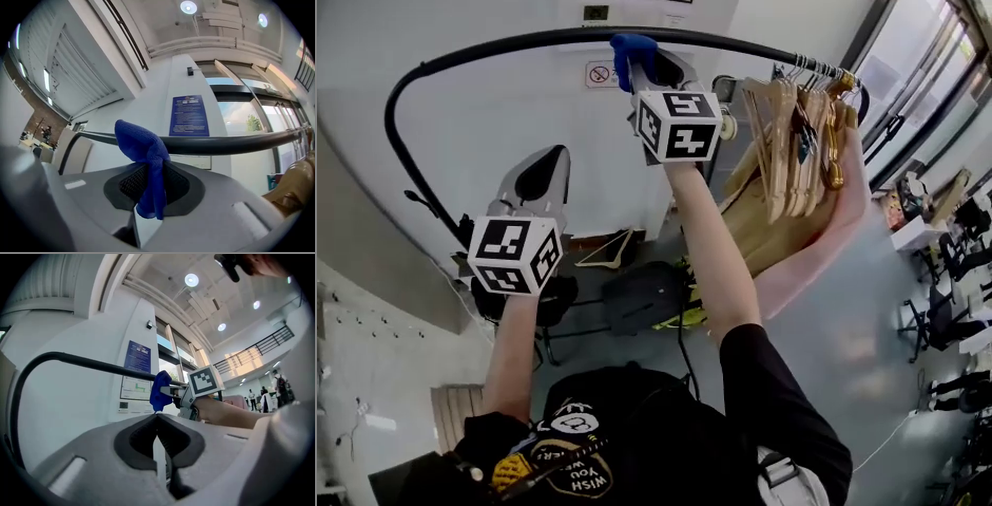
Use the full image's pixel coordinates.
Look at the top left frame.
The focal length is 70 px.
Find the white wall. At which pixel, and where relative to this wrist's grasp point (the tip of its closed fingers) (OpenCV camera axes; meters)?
(148, 103), offset (-0.106, -0.327, 0.793)

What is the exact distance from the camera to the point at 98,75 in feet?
3.374

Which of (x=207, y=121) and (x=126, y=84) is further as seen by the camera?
(x=126, y=84)

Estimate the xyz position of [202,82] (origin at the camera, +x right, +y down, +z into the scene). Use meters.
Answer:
(0.557, -0.529, 0.753)

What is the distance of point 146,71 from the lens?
5.599 ft

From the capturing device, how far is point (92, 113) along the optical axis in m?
1.666

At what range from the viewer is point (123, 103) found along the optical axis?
115.3 cm

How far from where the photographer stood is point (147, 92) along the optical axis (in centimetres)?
105.8

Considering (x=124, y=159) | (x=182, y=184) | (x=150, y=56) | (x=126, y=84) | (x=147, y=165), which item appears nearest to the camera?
(x=182, y=184)

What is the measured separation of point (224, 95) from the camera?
0.897 metres

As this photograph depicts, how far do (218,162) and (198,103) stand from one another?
0.505 metres

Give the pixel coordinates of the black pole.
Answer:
[224, 144]

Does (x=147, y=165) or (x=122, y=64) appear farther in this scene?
(x=122, y=64)

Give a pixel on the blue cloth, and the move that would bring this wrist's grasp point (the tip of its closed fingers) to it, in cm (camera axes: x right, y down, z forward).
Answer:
[141,144], offset (-1.5, -2.7, -0.9)

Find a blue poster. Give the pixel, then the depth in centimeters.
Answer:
[188,116], 58.1 centimeters

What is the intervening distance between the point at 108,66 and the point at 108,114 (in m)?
0.761

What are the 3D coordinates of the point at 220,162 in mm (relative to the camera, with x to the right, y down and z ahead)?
(378, 228, 336)

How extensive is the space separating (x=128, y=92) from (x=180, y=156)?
1061 millimetres

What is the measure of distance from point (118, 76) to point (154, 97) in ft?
1.794

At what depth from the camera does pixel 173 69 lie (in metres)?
1.210

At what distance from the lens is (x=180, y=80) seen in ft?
3.011
